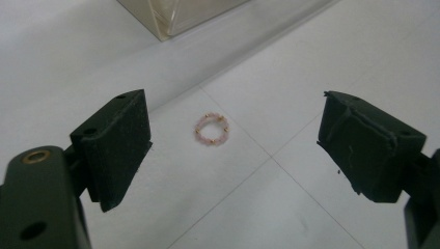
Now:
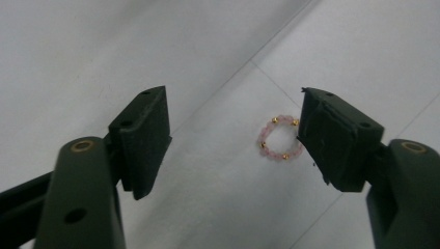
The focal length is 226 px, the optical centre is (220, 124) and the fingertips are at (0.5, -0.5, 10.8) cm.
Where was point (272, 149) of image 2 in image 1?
[203, 135]
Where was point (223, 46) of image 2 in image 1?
[181, 75]
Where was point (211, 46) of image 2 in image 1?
[173, 75]
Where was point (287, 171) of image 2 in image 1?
[216, 154]
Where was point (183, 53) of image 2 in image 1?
[153, 76]
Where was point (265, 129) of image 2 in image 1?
[200, 121]
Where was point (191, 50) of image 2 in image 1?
[159, 75]
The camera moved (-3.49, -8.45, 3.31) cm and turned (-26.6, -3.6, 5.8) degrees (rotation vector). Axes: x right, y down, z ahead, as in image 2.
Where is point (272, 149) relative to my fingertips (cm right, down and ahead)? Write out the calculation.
Match in image 1: (203, 135)
Lens distortion: small
With the camera's turn undone = (203, 135) rotated by (26.6, 3.6, -5.8) degrees = (212, 26)
Shift in y = 26 − 149 = -123 px
Pixels from centre = 26 − 124 = -98 px
Depth = (focal length × move down − pixels from centre × move ahead) / shift = (226 × (-8.45) − (-98) × 3.31) / (-123) = (-1909.7 − (-324.38)) / (-123) = -1585.32 / (-123) = 12.9 cm
Right of the camera = (x − centre x) × depth / focal length = (272 − 220) × 12.9 / 226 = 3.0 cm
Down from the camera = (y − centre y) × depth / focal length = (149 − 124) × 12.9 / 226 = 1.4 cm
Offset = (right, down, depth) − fingertips = (3.0, 1.4, 12.9) − (0.5, -0.5, 10.8) = (2.5, 1.9, 2.1) cm
Would closing now pinch that exact spot? no
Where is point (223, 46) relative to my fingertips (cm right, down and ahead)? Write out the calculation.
Match in image 1: (181, 75)
Lens distortion: small
With the camera's turn undone = (181, 75) rotated by (26.6, 3.6, -5.8) degrees = (176, -51)
Shift in y = -51 − 46 = -97 px
Pixels from centre = -51 − 124 = -175 px
Depth = (focal length × move down − pixels from centre × move ahead) / shift = (226 × (-8.45) − (-175) × 3.31) / (-97) = (-1909.7 − (-579.25)) / (-97) = -1330.45 / (-97) = 13.7 cm
Right of the camera = (x − centre x) × depth / focal length = (223 − 220) × 13.7 / 226 = 0.2 cm
Down from the camera = (y − centre y) × depth / focal length = (46 − 124) × 13.7 / 226 = -4.7 cm
Offset = (right, down, depth) − fingertips = (0.2, -4.7, 13.7) − (0.5, -0.5, 10.8) = (-0.3, -4.2, 2.9) cm
Would closing now pinch that exact spot? no
